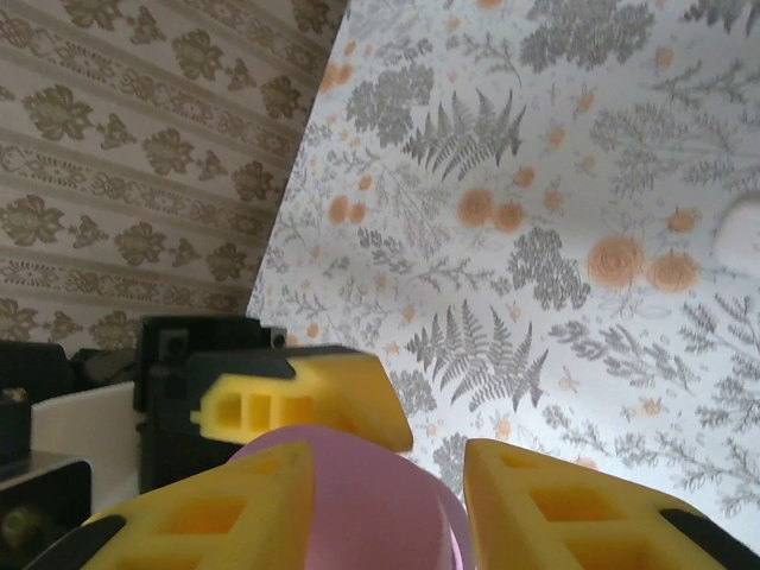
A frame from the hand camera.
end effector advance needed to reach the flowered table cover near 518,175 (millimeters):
366
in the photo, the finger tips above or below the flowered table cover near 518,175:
below
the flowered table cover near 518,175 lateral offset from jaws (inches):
right by 5.0
